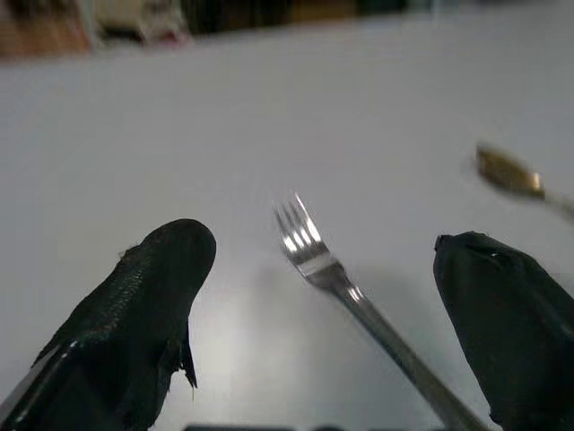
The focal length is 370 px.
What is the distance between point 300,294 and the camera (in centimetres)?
21.0

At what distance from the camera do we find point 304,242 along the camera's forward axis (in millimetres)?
242

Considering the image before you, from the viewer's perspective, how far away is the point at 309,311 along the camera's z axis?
0.202 metres

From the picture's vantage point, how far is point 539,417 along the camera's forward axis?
0.066m

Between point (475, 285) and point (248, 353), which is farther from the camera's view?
point (248, 353)

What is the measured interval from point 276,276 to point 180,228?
0.135 metres

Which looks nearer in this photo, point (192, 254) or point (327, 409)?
point (192, 254)

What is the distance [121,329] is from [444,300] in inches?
3.13

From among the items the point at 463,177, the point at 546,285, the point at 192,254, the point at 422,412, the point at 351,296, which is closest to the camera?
the point at 546,285

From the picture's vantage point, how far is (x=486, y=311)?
0.079 meters

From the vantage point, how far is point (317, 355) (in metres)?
0.183

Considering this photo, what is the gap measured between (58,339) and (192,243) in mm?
37

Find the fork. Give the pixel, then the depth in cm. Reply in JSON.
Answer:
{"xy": [333, 272], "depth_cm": 22.2}

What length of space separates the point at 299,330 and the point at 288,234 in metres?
0.072

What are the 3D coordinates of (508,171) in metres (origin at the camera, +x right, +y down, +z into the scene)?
(0.166, -0.033, 0.276)

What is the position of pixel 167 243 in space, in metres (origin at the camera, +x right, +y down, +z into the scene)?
(-0.027, 0.006, 0.081)

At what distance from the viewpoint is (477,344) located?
8.3cm

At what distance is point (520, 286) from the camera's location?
0.070 m
